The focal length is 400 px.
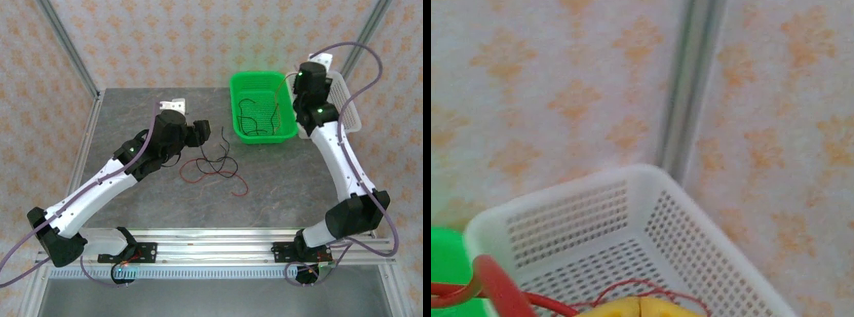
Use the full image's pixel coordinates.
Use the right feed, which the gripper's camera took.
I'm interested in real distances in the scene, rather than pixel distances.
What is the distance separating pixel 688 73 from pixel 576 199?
0.694 ft

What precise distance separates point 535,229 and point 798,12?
0.376 m

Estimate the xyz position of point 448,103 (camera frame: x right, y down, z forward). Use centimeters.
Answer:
(-18.3, -5.1, 37.7)

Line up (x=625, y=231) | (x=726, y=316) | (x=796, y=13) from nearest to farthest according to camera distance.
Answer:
(x=796, y=13) < (x=726, y=316) < (x=625, y=231)

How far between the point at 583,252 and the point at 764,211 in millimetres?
251

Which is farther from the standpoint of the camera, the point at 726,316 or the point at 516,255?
the point at 516,255

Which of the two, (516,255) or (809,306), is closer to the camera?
(809,306)

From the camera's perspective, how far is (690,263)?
509 mm

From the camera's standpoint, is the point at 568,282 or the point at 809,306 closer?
the point at 809,306

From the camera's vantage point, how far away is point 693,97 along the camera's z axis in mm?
485

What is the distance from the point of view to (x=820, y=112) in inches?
13.93

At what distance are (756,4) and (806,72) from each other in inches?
3.35

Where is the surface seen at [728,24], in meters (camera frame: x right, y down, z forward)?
(0.090, -0.141, 0.423)

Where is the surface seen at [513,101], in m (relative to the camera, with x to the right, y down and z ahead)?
(-0.131, -0.058, 0.409)

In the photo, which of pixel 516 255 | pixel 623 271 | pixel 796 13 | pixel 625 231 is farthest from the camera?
pixel 625 231

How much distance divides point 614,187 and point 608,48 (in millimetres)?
192

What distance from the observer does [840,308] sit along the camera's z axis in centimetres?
38.5

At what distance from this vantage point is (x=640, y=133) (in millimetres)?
528

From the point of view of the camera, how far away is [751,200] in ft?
1.511

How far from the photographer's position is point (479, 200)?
0.466m

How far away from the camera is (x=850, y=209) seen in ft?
1.151

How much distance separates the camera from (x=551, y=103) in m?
0.432

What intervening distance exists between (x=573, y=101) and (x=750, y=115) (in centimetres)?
19.4
